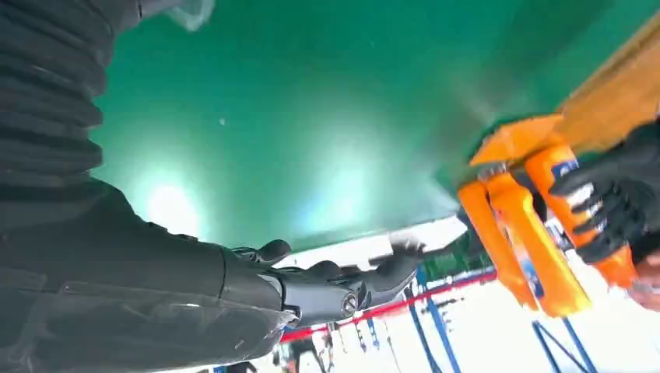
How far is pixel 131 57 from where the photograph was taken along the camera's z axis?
262mm

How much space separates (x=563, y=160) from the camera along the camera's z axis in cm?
66.0

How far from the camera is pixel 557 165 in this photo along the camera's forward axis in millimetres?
659

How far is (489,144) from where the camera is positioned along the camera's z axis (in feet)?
1.87
